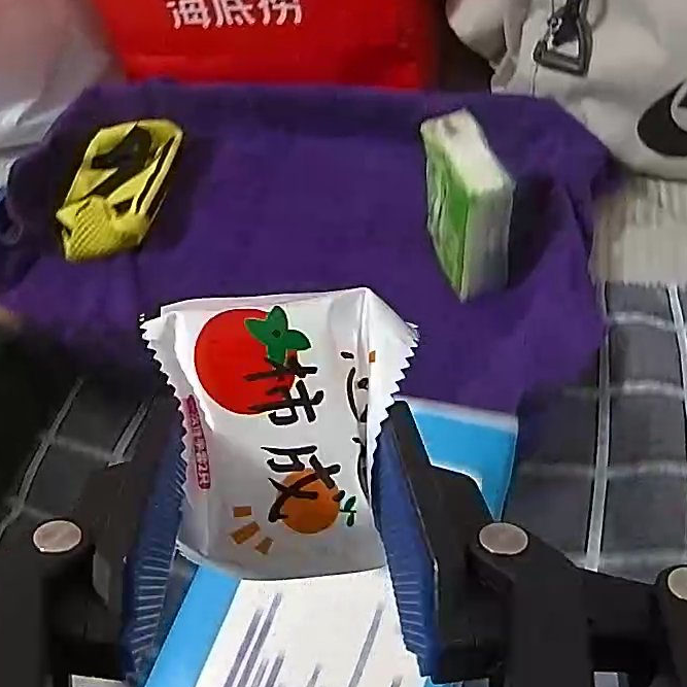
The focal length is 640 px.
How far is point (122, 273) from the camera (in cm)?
35.8
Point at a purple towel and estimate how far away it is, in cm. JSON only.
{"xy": [320, 195], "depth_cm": 37.2}
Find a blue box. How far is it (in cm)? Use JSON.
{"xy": [298, 678], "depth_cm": 15.5}
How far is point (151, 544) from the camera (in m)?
0.082
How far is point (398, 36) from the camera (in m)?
0.358
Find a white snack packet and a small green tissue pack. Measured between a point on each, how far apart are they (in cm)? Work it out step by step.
White snack packet: pixel (278, 432), depth ≈ 11.5 cm
Small green tissue pack: pixel (462, 198), depth ≈ 25.8 cm
Offset in the image plane ≈ 9.6 cm
Depth offset = 25.8 − 11.5 = 14.3 cm
Straight-line distance = √(offset in the image plane² + depth offset²) = √(9.6² + 14.3²) = 17.2 cm
